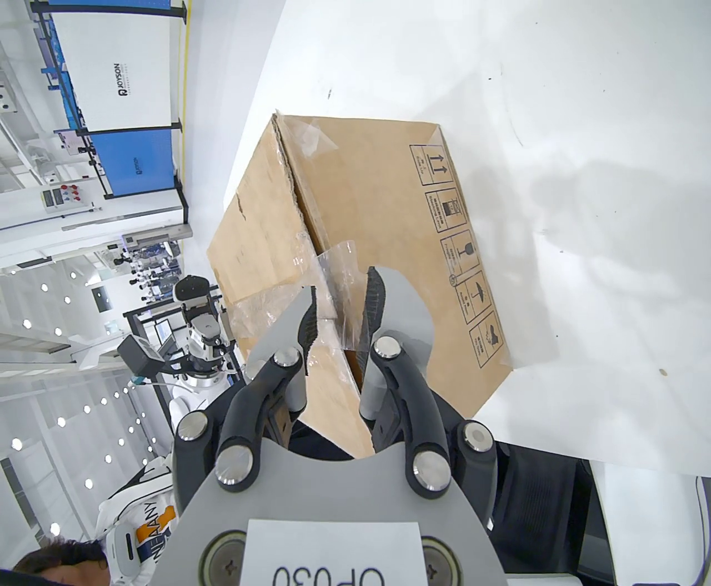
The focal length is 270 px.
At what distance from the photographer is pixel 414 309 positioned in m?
0.095

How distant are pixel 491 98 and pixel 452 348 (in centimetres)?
19.5

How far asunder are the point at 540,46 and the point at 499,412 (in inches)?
12.52

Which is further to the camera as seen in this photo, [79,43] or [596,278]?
[79,43]

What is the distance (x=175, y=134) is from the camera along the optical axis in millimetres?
3300

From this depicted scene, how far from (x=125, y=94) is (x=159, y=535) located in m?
3.693

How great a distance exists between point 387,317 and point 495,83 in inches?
8.22

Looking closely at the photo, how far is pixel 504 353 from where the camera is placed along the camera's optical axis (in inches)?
9.52

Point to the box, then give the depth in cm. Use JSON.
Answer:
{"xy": [376, 183], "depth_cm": 18.3}

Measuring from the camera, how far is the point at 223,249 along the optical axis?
32.0cm

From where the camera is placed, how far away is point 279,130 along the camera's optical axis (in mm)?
153

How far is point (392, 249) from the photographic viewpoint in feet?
0.607

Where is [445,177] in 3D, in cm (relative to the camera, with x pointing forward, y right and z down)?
(22.3, 9.0, -9.1)

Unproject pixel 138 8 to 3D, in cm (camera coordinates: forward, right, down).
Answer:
(193.6, -165.9, -227.0)

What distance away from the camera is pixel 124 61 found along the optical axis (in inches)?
90.08

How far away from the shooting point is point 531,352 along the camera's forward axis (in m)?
0.226

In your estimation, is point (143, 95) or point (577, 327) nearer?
point (577, 327)

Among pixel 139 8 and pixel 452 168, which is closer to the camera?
pixel 452 168
